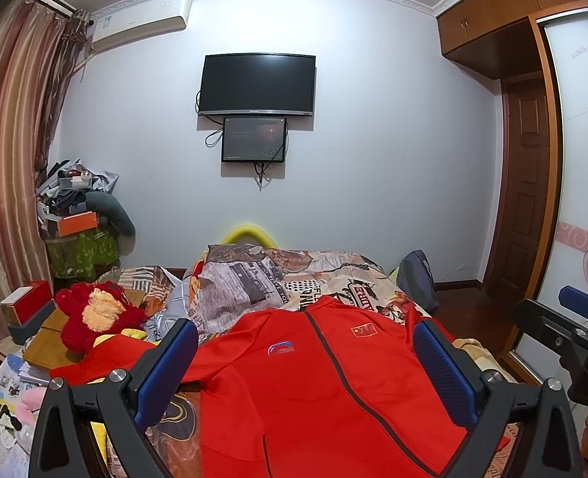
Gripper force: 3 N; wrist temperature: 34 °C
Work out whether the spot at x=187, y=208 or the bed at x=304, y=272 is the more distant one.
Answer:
the spot at x=187, y=208
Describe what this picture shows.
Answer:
A robot's black and blue gripper fingers are in front of a red jacket spread out on a cluttered bed, with two screens mounted on the wall behind.
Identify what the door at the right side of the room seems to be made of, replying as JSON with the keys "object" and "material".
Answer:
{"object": "door", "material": "wood"}
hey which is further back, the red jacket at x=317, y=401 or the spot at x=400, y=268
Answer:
the spot at x=400, y=268
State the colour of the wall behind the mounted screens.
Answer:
The wall is a pale bluish white.
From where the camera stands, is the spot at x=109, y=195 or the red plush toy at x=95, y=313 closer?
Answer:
the red plush toy at x=95, y=313
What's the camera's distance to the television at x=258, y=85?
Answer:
1.41 meters
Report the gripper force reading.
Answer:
3 N
